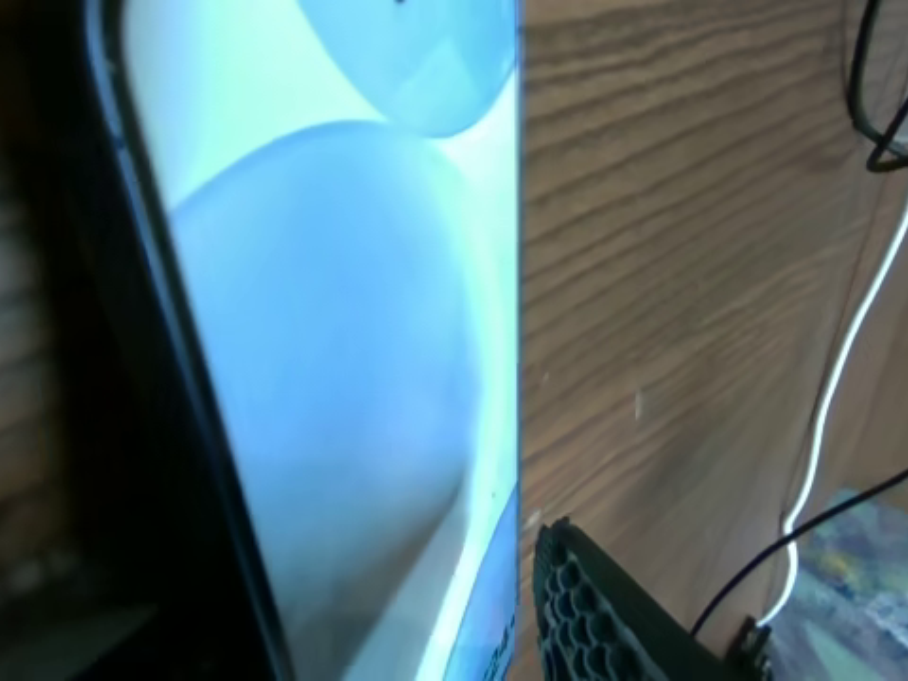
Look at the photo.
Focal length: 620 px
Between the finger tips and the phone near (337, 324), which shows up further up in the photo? The phone near (337, 324)
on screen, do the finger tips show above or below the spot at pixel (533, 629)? Above
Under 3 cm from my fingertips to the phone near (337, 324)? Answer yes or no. No
